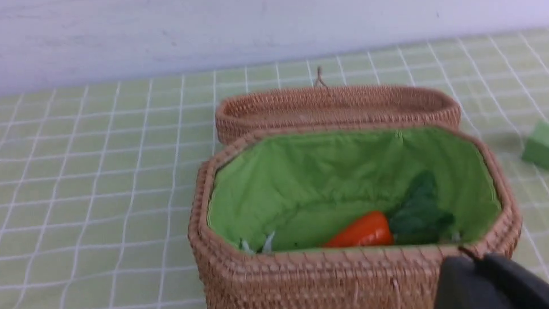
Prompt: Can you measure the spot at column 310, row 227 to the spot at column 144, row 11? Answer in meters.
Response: 0.406 m.

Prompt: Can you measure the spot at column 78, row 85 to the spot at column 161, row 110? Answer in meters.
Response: 0.159 m.

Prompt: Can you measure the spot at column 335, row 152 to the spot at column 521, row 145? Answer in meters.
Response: 0.278 m.

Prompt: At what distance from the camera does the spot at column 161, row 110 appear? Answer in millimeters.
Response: 731 mm.

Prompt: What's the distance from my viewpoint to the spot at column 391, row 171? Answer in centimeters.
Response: 51.0 cm.

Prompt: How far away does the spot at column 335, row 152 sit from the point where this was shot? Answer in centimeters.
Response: 49.5 cm.

